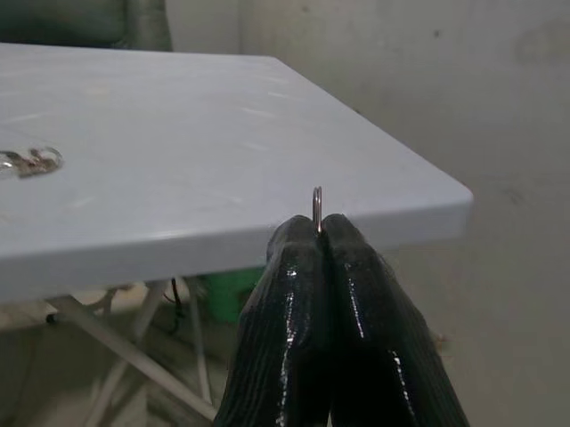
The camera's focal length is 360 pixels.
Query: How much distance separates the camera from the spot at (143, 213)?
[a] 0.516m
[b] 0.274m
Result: b
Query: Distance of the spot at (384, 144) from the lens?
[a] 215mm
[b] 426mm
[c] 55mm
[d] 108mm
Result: b
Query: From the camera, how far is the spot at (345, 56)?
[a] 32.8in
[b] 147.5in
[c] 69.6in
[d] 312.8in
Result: a
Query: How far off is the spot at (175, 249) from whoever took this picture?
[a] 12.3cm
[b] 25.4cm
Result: b
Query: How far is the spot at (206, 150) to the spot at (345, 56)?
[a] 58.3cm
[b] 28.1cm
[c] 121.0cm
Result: a
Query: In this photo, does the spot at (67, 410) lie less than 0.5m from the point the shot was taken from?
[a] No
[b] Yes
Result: a
